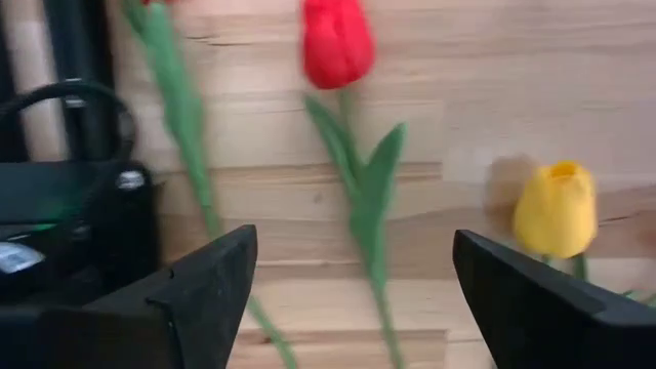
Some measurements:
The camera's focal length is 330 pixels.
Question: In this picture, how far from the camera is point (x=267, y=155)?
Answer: 18.2cm

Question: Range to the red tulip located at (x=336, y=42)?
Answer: 14.2cm

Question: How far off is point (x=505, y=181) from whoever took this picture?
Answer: 18.0cm

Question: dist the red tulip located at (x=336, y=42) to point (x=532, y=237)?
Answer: 13.0cm

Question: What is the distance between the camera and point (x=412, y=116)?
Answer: 17.5cm

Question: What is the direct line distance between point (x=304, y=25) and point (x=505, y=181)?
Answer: 13.1cm

